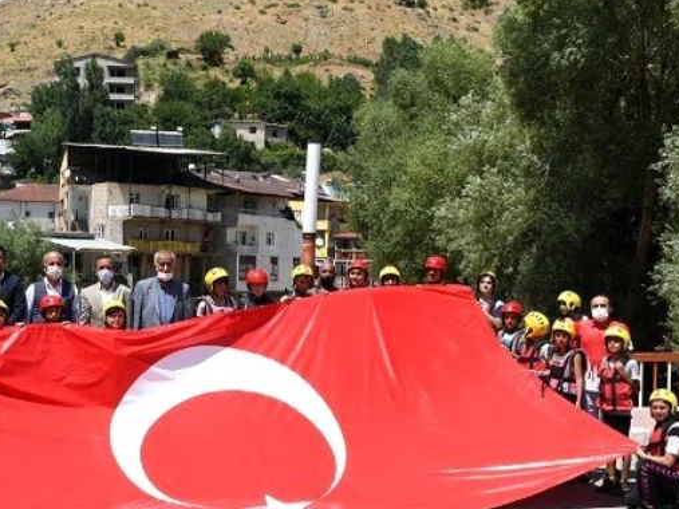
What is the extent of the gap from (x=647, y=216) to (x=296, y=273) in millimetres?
18677

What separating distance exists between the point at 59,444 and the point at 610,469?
16.8 ft

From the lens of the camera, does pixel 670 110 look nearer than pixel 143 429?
No

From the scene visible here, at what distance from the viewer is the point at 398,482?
10888mm

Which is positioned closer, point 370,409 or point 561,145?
point 370,409

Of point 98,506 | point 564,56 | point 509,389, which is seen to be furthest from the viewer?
point 564,56

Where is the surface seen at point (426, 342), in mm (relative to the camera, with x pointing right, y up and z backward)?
(766, -784, -11883)

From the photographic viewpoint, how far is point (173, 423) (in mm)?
10695

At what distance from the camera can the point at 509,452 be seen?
1135 centimetres

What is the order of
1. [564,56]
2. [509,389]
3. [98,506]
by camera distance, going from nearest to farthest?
[98,506] < [509,389] < [564,56]

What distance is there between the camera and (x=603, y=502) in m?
11.8

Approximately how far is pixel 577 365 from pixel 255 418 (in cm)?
348

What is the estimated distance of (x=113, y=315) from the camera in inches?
471

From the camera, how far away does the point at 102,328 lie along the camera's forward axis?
428 inches

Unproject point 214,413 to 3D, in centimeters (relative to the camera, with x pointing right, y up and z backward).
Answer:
(-103, -132, -1089)

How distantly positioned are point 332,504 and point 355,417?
965 millimetres

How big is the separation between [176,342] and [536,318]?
391 centimetres

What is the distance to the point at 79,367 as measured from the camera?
34.9ft

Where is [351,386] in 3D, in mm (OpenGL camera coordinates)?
(99, -1138, -11424)

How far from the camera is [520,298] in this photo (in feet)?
103

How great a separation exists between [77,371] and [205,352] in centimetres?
117

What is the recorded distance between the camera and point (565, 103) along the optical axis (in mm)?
29975

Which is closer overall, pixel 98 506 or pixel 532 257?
pixel 98 506
